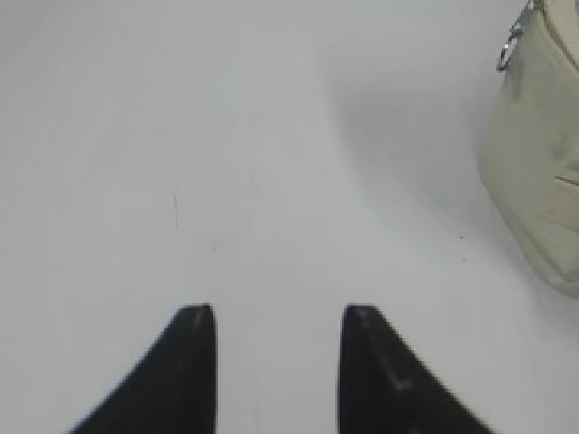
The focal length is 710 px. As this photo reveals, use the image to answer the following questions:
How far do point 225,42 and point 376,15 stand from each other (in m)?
0.13

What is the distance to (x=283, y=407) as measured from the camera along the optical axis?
1.134 ft

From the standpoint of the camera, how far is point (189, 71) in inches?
19.96

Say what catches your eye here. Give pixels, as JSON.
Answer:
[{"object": "metal ring", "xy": [507, 55]}]

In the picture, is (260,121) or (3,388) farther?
(260,121)

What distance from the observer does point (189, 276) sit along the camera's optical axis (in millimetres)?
390

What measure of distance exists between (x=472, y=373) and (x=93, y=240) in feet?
0.70

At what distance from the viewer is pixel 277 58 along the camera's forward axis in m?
0.52

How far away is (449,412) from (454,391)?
0.28 m

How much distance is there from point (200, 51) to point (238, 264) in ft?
0.66

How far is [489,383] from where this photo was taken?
36.2cm

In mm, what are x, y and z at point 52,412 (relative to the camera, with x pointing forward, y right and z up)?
(336, -110, -90)

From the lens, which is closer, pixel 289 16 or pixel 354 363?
pixel 354 363

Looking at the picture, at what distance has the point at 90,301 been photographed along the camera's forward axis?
1.232ft

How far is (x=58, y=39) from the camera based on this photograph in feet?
1.71

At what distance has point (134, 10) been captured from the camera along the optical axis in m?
0.55

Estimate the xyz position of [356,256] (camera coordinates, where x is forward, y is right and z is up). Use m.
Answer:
(0.407, 0.038, -0.022)
